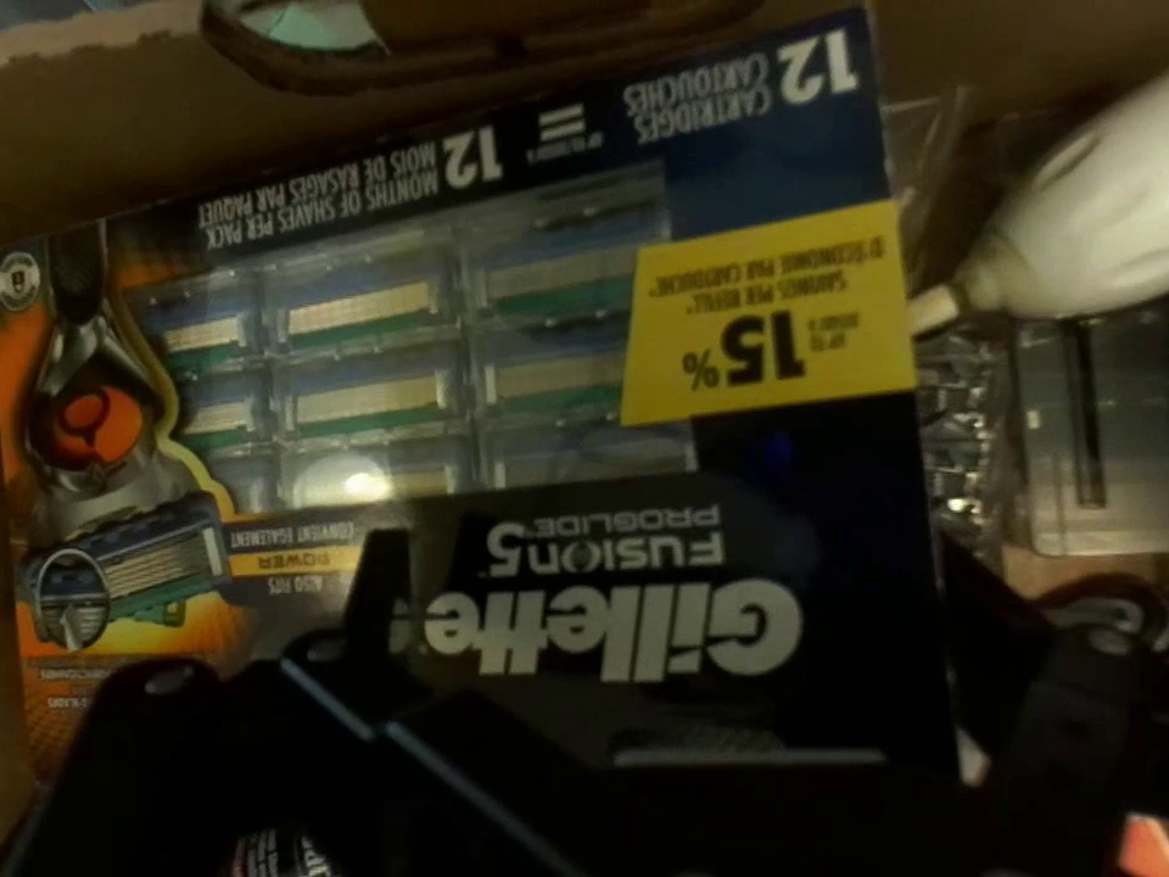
the bright yellow sticker width across: 1.2 inches.
longest extent of the bright yellow sticker: 1.7 inches.
the bright yellow sticker depth from viewpoint: 5.6 inches.
